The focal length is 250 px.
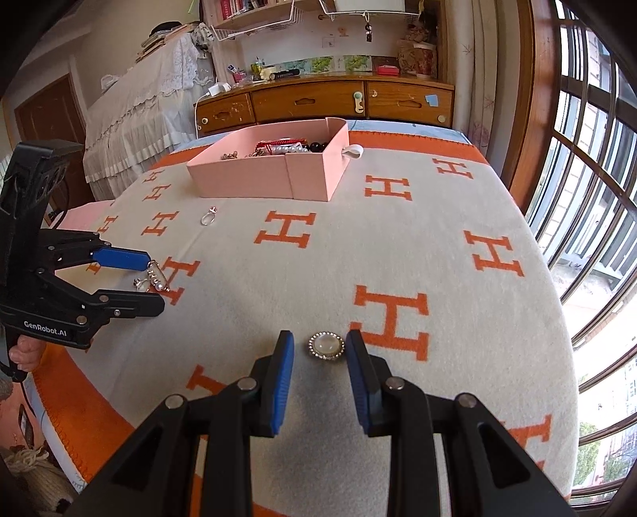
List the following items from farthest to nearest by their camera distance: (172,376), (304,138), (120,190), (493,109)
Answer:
(120,190) → (493,109) → (304,138) → (172,376)

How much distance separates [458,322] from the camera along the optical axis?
128 mm

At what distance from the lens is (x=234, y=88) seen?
0.932 metres

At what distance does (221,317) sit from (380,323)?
10.1 cm

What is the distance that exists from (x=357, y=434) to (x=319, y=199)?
0.636ft

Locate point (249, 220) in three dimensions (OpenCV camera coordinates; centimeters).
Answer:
(-6.5, -5.0, 21.7)

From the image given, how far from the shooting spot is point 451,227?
182 millimetres

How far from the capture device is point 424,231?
18.1 centimetres

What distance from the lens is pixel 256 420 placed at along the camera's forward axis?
0.066 m

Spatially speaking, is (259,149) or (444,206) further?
(259,149)

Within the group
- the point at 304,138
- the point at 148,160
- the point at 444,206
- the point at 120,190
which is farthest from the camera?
the point at 120,190

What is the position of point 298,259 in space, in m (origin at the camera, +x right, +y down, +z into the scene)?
(-0.015, -0.010, 0.176)

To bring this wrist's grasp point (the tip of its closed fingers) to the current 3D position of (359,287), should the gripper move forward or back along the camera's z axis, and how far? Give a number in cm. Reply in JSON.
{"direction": "forward", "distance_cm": 2.5}

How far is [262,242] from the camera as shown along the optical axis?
193 millimetres

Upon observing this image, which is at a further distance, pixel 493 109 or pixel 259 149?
pixel 493 109

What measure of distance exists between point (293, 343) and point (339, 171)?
0.189 m

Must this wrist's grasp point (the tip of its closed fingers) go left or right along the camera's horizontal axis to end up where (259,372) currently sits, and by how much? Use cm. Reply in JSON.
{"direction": "left", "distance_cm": 2.5}

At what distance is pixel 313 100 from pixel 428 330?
0.998 meters

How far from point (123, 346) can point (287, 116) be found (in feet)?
3.425

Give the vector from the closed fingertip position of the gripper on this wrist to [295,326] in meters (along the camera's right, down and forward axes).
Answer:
(-0.015, -0.006, 0.012)

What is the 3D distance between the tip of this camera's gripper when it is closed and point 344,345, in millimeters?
13

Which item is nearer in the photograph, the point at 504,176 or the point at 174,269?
the point at 174,269

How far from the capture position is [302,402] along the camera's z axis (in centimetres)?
11.1

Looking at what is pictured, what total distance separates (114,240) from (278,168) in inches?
10.14

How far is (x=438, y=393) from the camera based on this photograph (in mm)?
104

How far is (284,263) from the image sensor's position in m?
0.176

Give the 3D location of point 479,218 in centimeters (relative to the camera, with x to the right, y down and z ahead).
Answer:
(14.9, -5.2, 18.6)
